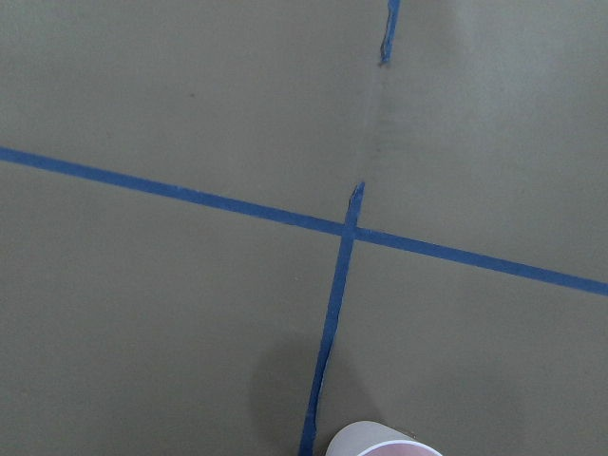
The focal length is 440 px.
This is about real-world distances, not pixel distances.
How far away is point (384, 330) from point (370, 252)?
2.33 inches

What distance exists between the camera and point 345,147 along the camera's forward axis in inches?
13.91

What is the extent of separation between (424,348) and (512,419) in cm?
8.4

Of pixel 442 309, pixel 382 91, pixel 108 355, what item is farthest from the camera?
pixel 382 91

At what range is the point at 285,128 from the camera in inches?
13.82

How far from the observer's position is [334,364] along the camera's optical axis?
323 millimetres

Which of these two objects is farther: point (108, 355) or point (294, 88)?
point (294, 88)

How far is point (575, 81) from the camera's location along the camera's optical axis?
0.384m

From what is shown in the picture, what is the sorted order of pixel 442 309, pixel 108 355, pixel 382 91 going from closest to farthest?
pixel 108 355 < pixel 442 309 < pixel 382 91

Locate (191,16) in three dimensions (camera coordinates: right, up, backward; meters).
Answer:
(-0.092, 0.175, -0.360)

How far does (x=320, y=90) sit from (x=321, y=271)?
147mm

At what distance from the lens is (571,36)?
39.2 centimetres

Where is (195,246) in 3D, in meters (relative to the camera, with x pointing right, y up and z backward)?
(-0.081, -0.012, -0.328)

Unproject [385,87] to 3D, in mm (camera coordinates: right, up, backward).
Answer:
(67, 118, -366)

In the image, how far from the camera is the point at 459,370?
33.1 centimetres

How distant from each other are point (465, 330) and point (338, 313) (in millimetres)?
98

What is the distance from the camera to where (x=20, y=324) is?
0.308m

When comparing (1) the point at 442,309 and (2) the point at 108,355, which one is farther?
(1) the point at 442,309

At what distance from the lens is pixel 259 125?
349mm

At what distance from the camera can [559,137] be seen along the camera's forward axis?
0.373 m

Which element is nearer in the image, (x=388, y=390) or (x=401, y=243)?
(x=388, y=390)

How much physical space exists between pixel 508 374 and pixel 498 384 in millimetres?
11

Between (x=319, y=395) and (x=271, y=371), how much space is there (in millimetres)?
39
